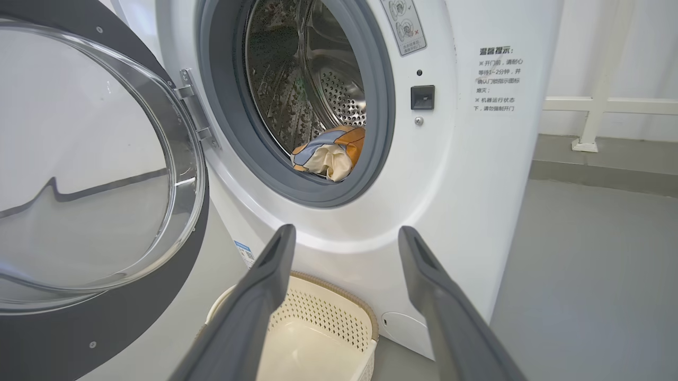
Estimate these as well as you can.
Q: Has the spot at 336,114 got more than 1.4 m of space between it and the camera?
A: no
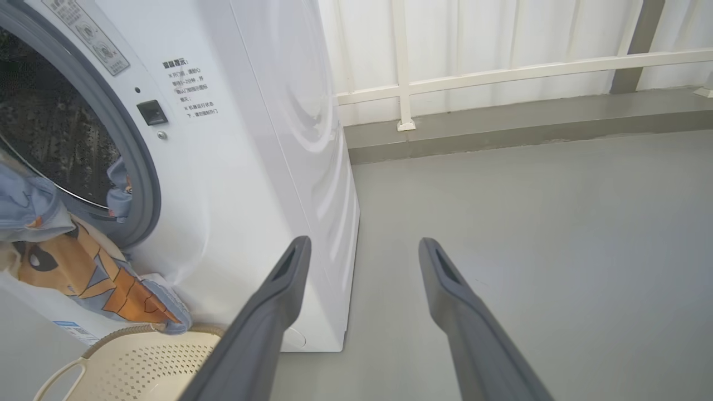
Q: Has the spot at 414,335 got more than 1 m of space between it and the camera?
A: no
